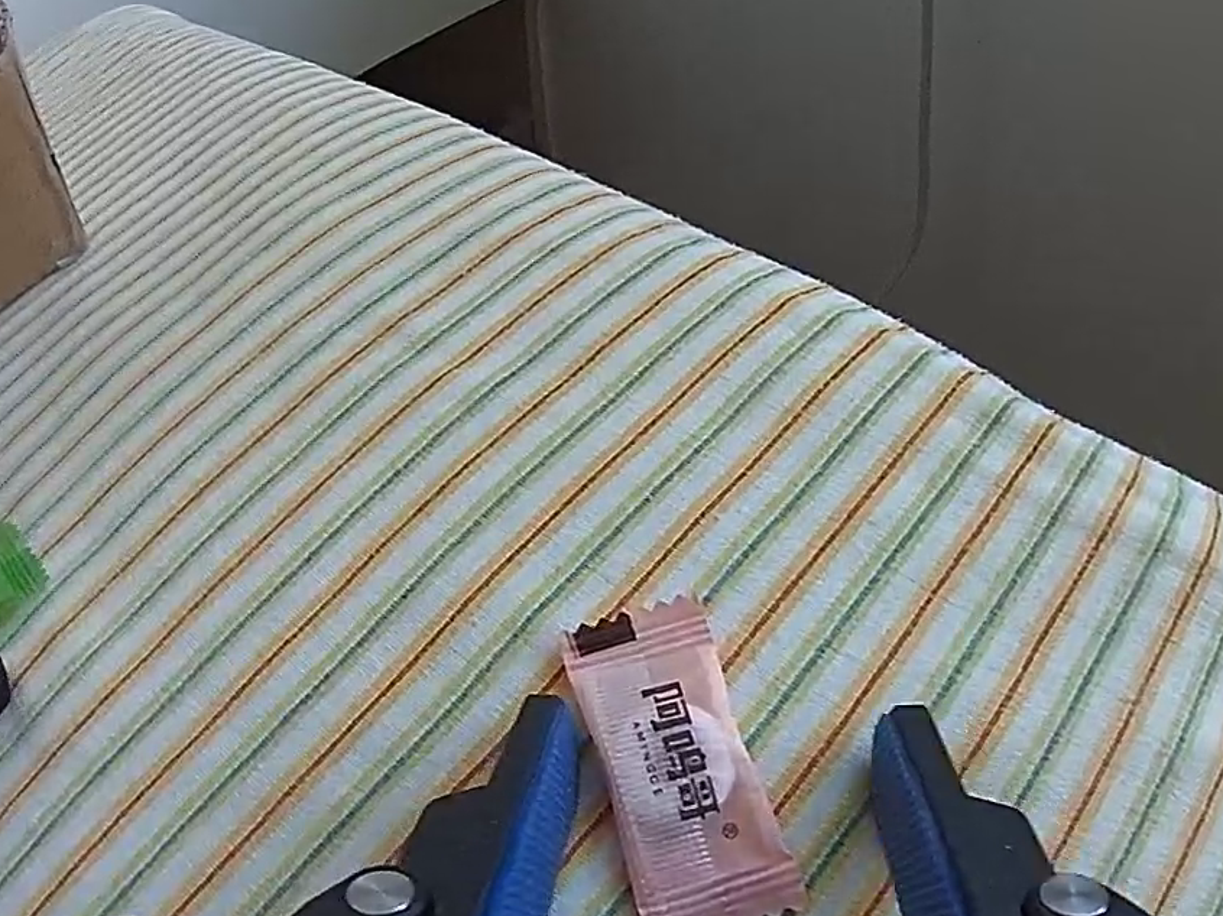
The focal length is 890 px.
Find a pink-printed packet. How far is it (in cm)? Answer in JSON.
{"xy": [706, 856], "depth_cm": 11.3}
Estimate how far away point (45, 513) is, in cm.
14.0
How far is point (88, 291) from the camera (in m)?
0.177
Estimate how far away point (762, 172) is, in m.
0.577
